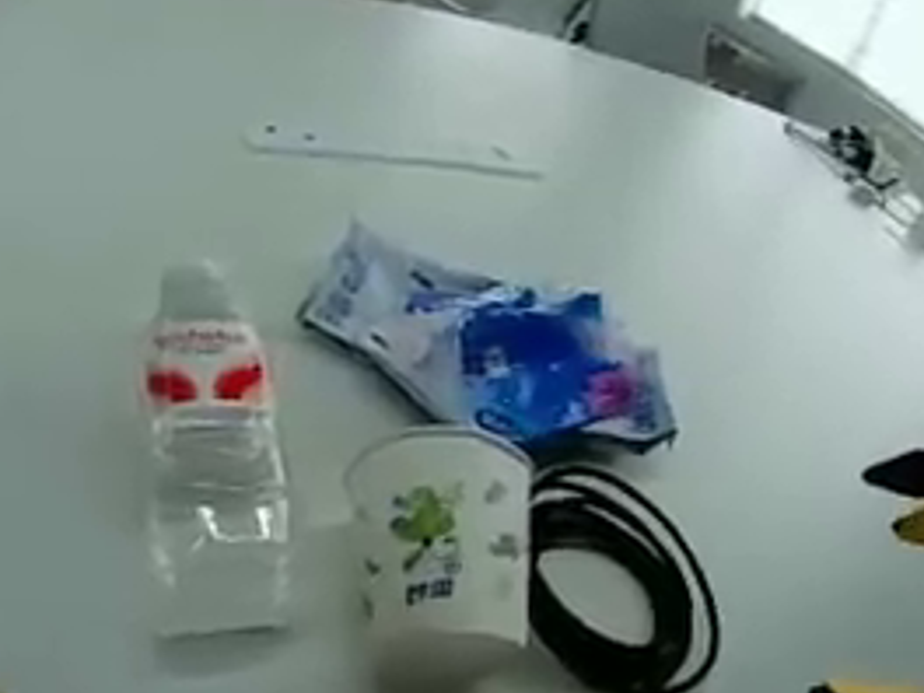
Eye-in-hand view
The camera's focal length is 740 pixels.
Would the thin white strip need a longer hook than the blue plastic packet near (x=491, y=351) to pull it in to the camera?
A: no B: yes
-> B
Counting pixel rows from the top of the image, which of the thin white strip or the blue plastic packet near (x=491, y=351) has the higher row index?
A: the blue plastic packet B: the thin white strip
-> A
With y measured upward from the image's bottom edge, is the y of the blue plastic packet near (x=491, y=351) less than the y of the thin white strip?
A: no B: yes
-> B
